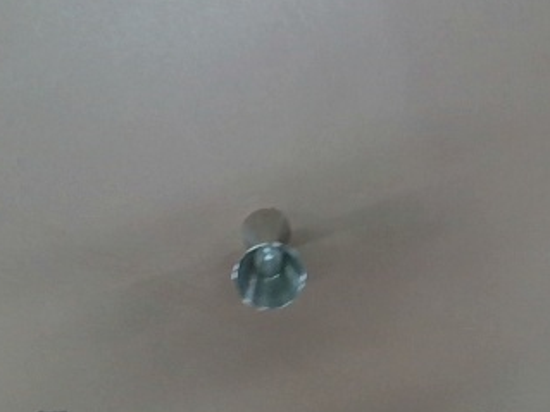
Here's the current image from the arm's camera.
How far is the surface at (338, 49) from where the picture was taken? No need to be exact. 0.53 meters
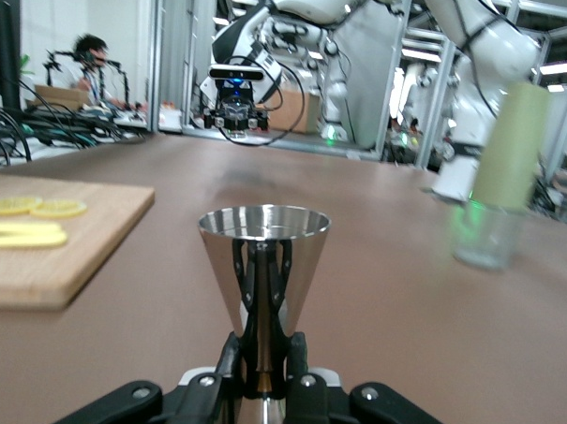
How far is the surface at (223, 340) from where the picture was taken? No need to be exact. 0.26 meters
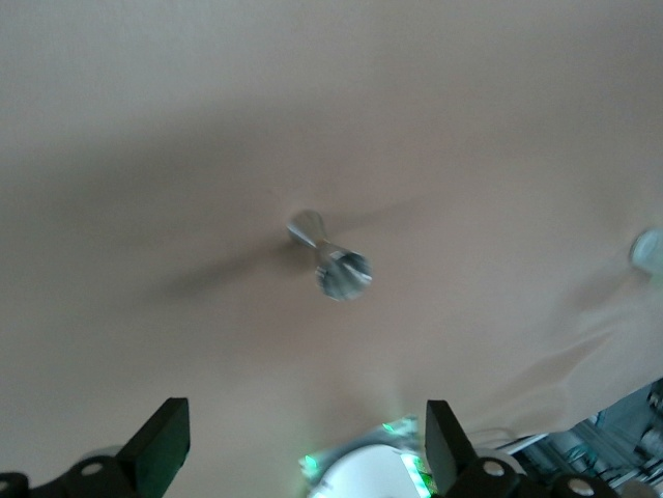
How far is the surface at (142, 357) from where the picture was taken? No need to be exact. 0.44 meters
